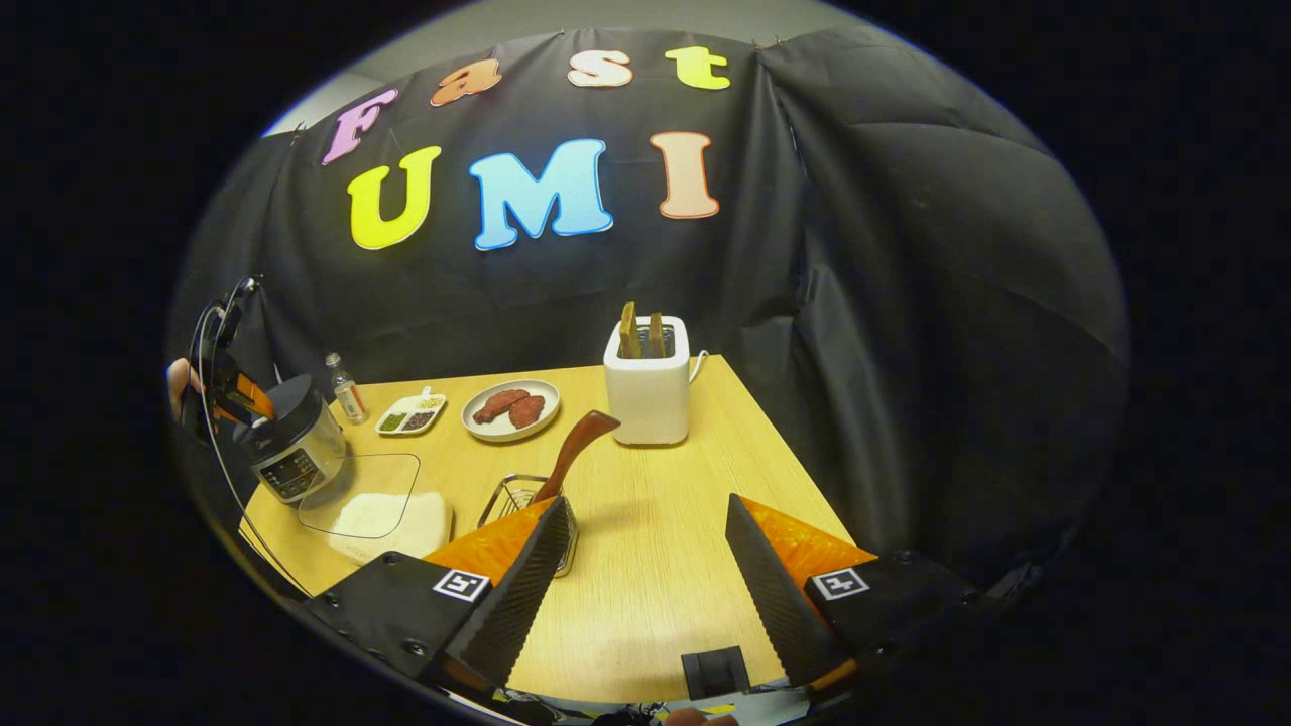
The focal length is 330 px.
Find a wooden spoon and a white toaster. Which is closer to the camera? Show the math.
Wooden spoon: at (593, 425), depth ≈ 29.5 cm
White toaster: at (648, 381), depth ≈ 45.8 cm
Comparison: 29.5 < 45.8
Answer: wooden spoon
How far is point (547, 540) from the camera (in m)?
0.110
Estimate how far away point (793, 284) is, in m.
0.910
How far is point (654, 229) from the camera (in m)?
0.846
